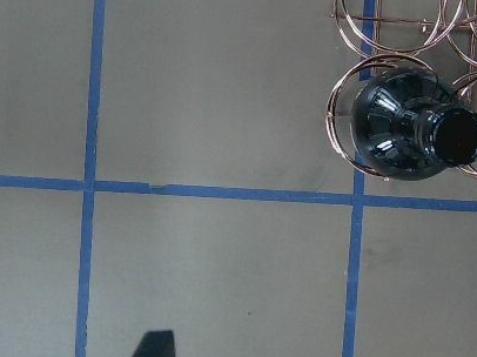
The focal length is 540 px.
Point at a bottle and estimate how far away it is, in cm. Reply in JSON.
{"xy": [414, 132], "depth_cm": 28.0}
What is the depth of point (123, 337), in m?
0.495
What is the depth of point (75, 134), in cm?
49.1
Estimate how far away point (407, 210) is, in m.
0.492
